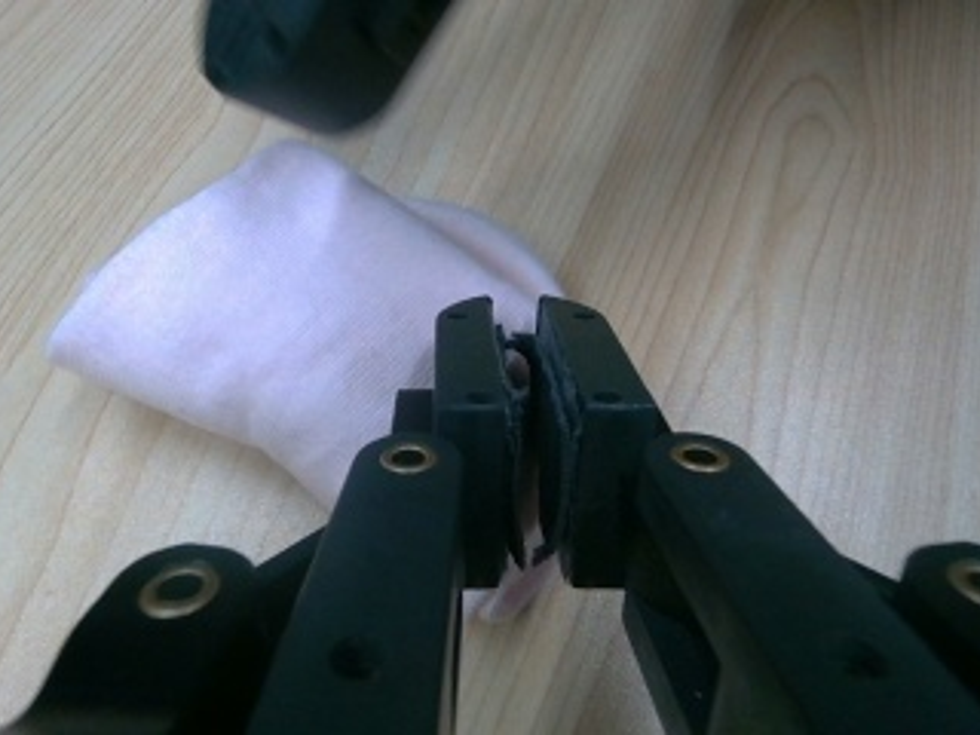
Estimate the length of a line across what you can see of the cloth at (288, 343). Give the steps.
Physical size: about 4.7 cm
Endpoints: (238, 439), (372, 187)
Size in the image = sqrt((372 - 238)^2 + (439 - 187)^2) = 285 px
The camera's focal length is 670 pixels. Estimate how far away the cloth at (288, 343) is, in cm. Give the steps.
Distance from the camera = focal length * physical size / size in the image = 670 * 4.7 / 285 = 11.0 cm
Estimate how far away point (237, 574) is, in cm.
6.0
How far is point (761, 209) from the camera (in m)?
0.143
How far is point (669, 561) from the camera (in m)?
0.065
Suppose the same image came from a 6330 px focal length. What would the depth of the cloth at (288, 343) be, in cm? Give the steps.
Distance from the camera = focal length * physical size / size in the image = 6330 * 4.7 / 285 = 104.4 cm
